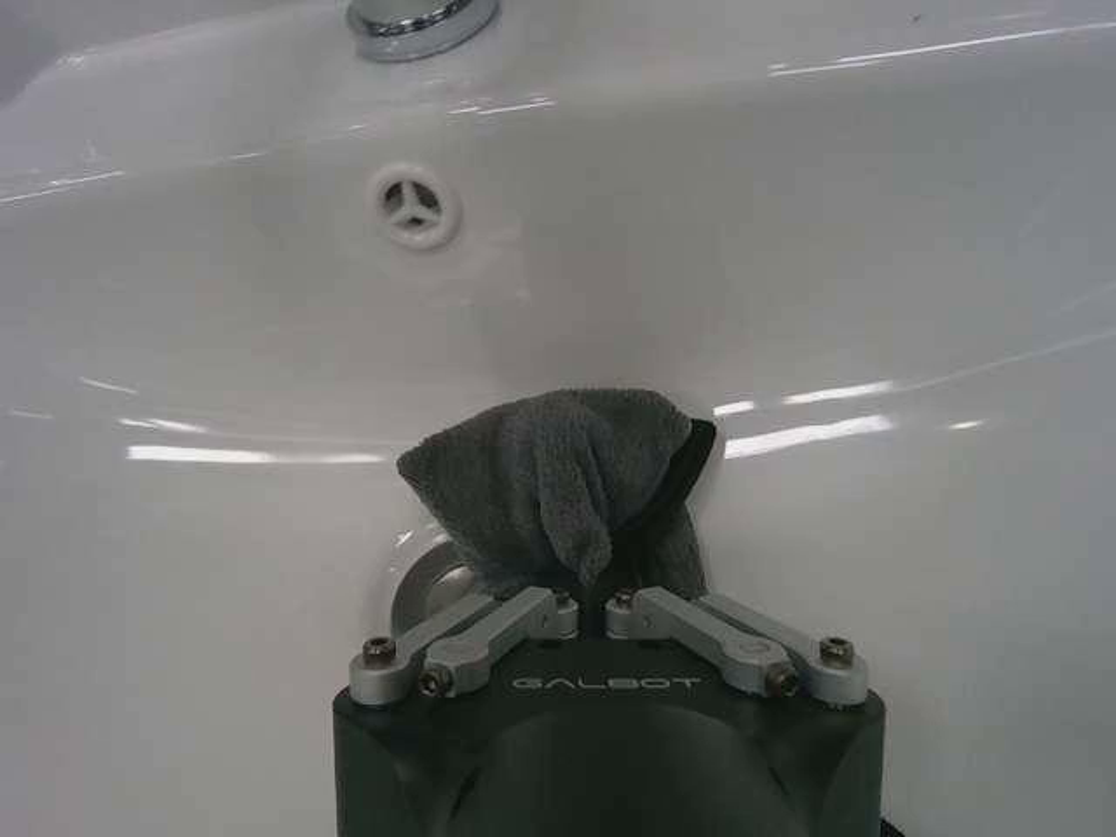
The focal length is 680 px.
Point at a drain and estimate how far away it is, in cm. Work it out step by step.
Pixel: (415, 210)
Edge pixels: (378, 172), (447, 241)
Span in pixels = √((447 − 378)² + (241 − 172)²) = 98 px
True span ≈ 2.8 cm
Distance = focal length × true span ÷ span in pixels = 680 × 2.8 ÷ 98 = 19.4 cm
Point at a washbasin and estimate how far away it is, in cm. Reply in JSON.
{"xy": [660, 234], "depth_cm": 19.8}
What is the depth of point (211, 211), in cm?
21.3
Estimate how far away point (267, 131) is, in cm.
19.9
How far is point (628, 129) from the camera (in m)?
0.182
